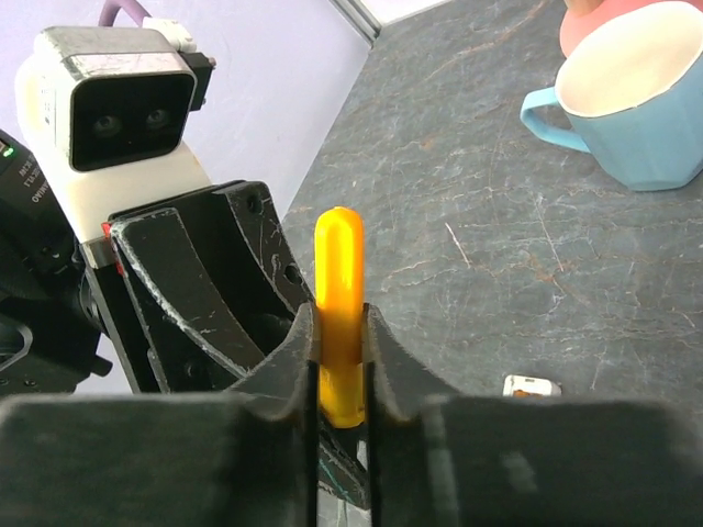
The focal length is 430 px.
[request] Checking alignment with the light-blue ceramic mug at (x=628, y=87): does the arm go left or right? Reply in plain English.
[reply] Right!
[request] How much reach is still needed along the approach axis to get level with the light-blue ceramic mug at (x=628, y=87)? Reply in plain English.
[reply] Close to 0.191 m.
